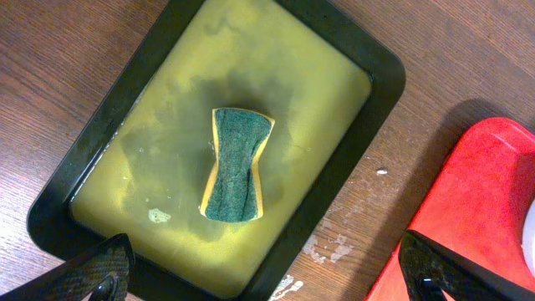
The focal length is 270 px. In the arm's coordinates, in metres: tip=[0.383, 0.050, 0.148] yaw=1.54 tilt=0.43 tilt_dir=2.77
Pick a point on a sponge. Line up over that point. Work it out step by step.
Sponge: pixel (231, 205)
Spot straight below the gripper: (242, 185)
Error right in the image: about -0.010 m
Error up in the image: about -0.015 m
Image right, in the arm's axes = (cos(yaw), sin(yaw)) = (cos(1.54), sin(1.54)) = (0.031, 1.000)
Image up, in the arm's axes = (-sin(yaw), cos(yaw)) = (-1.000, 0.031)
Move = error right * image right + error up * image up = -0.010 * (0.031, 1.000) + (-0.015) * (-1.000, 0.031) = (0.015, -0.010) m
Goal = tip + move = (0.383, 0.050) + (0.015, -0.010) = (0.398, 0.040) m
Distance to move = sqrt(0.015^2 + (-0.010)^2) = 0.018 m
Lined up before moving (within 0.02 m)? 0.018 < 0.02, so yes
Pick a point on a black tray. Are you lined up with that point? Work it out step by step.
Black tray: pixel (58, 235)
Spot straight below the gripper: (242, 185)
Error right in the image: about -0.140 m
Error up in the image: about -0.037 m
Image right, in the arm's axes = (cos(yaw), sin(yaw)) = (cos(1.54), sin(1.54)) = (0.031, 1.000)
Image up, in the arm's axes = (-sin(yaw), cos(yaw)) = (-1.000, 0.031)
Move = error right * image right + error up * image up = -0.140 * (0.031, 1.000) + (-0.037) * (-1.000, 0.031) = (0.033, -0.141) m
Goal = tip + move = (0.383, 0.050) + (0.033, -0.141) = (0.416, -0.091) m
Distance to move = sqrt(0.033^2 + (-0.141)^2) = 0.145 m
Lined up (within 0.02 m)? 0.145 >= 0.02, so no
